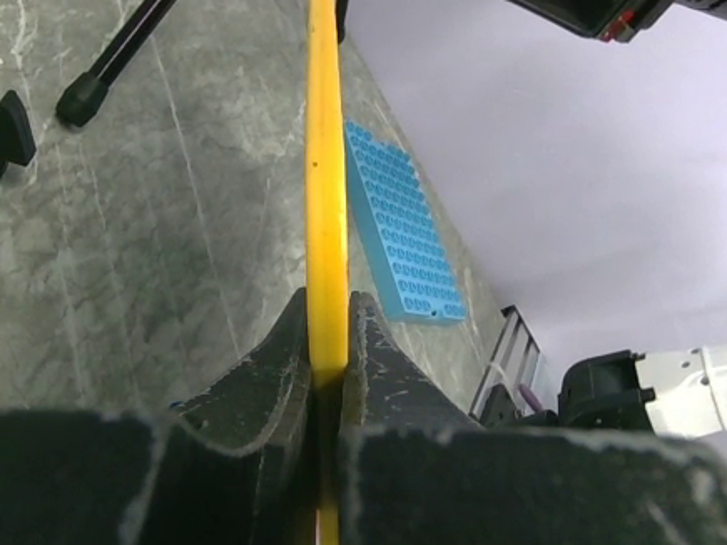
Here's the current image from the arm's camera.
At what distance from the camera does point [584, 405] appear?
52.7 cm
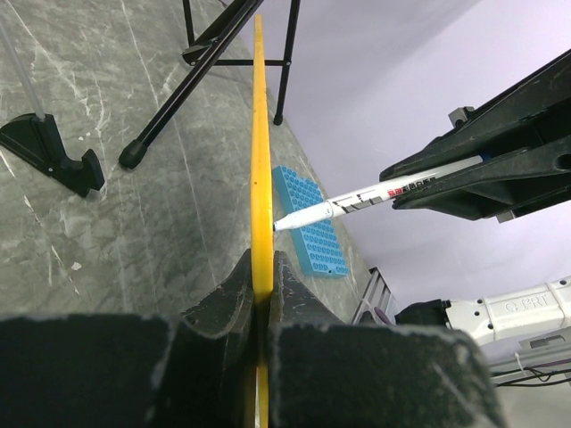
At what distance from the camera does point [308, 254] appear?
53.1 cm
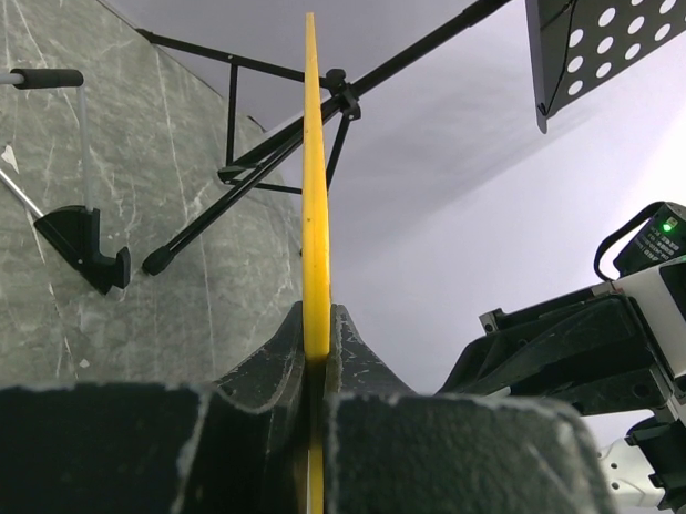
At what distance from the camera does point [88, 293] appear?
32.3 cm
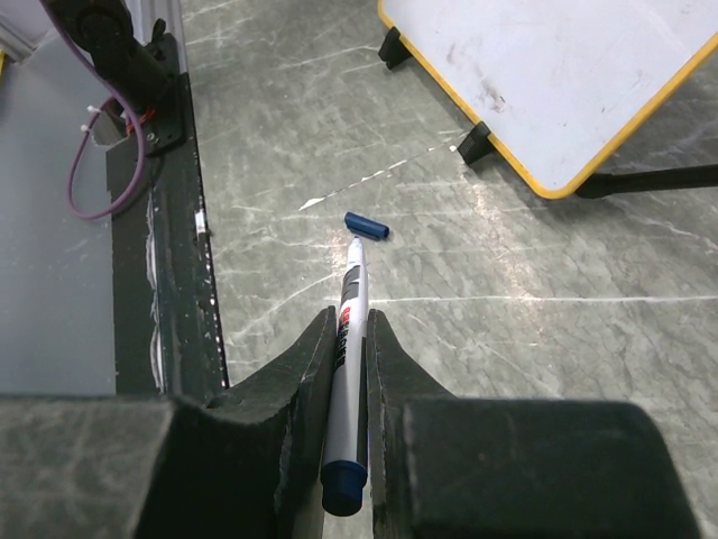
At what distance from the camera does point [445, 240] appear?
36.3 cm
